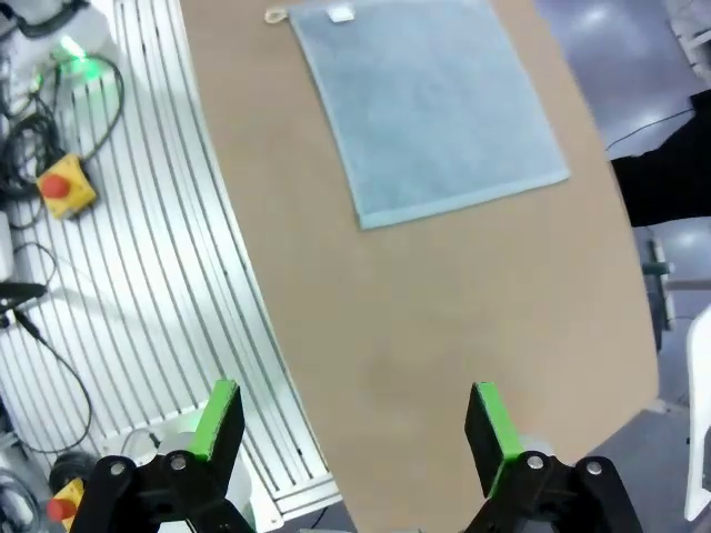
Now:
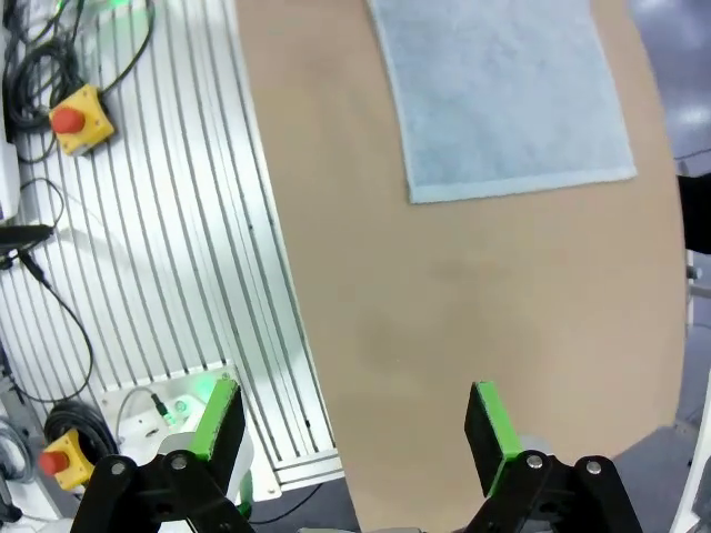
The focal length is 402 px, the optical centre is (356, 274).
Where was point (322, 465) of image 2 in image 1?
[319, 491]
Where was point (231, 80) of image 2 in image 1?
[197, 143]
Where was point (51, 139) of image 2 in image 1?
[39, 206]
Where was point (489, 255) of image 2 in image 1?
[439, 268]
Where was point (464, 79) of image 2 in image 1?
[397, 116]
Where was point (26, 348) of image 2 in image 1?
[26, 403]
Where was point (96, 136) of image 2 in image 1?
[80, 200]
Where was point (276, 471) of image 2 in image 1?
[275, 501]
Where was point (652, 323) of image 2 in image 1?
[613, 310]
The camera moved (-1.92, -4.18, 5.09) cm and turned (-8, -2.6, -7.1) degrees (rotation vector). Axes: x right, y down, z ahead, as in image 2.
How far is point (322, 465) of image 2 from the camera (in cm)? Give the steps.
In image 1: (319, 491)
Lens distortion: too large to triangulate
Depth by eye ≈ 59.1 cm
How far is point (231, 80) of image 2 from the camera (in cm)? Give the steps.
In image 1: (197, 143)
Lens distortion: too large to triangulate
Depth by eye ≈ 49.9 cm
